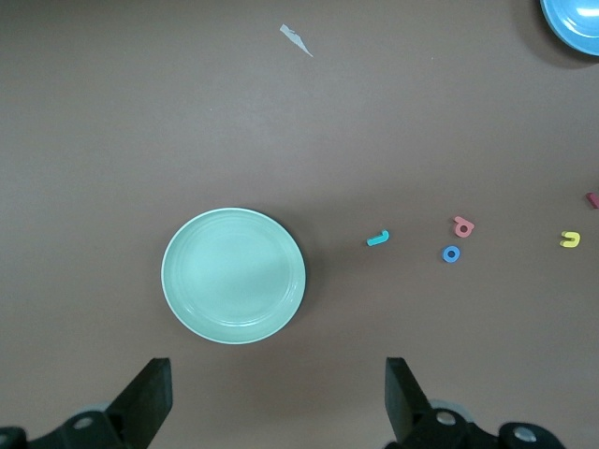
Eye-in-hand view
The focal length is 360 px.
The spot at pixel (236, 48) is how far from the camera?
approximately 46.4 cm
distance from camera to the green plate at (234, 275)?
approximately 52.1 cm
Depth ordering question: the spot at pixel (444, 44) in front of the spot at pixel (323, 334) relative to the camera? (yes/no)
yes
Find the distance between the spot at pixel (439, 62) and the camera.
approximately 48.1 cm
In this picture, how far from the camera is the spot at pixel (226, 264)?
approximately 51.7 cm
Let me check the distance from the spot at pixel (236, 48) to the green plate at (234, 275).
approximately 30.5 cm
depth from camera for the spot at pixel (529, 84)
approximately 49.3 cm
Please report the distance between the lens and the spot at pixel (298, 126).
approximately 48.9 cm
